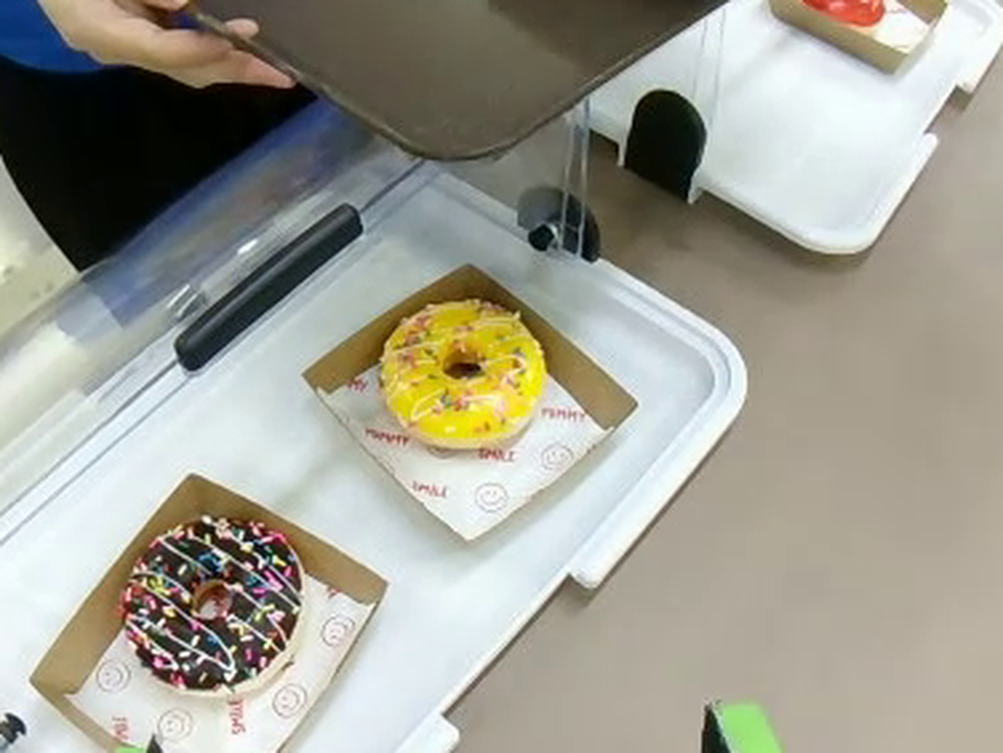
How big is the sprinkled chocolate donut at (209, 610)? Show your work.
Actual size ≈ 8.7 cm
Edges: (204, 689), (217, 518)
Apparent size = √((217 - 204)² + (689 - 518)²) = 171 px
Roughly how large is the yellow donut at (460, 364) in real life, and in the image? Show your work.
Actual size ≈ 9.1 cm
Edges: (382, 373), (545, 373)
Apparent size = 545 - 382 = 163 px
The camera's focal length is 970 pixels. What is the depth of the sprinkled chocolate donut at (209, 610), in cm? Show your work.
Distance from the camera = focal length × actual size / apparent size = 970 × 8.7 / 171 = 49.4 cm
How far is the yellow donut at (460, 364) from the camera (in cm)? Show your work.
Distance from the camera = focal length × actual size / apparent size = 970 × 9.1 / 163 = 54.2 cm
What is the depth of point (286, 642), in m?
0.458
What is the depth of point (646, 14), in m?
0.415
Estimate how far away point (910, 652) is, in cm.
47.0
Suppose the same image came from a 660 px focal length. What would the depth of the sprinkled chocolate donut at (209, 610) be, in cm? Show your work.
Distance from the camera = focal length × actual size / apparent size = 660 × 8.7 / 171 = 33.6 cm
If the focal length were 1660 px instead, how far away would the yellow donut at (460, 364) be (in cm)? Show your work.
Distance from the camera = focal length × actual size / apparent size = 1660 × 9.1 / 163 = 92.7 cm
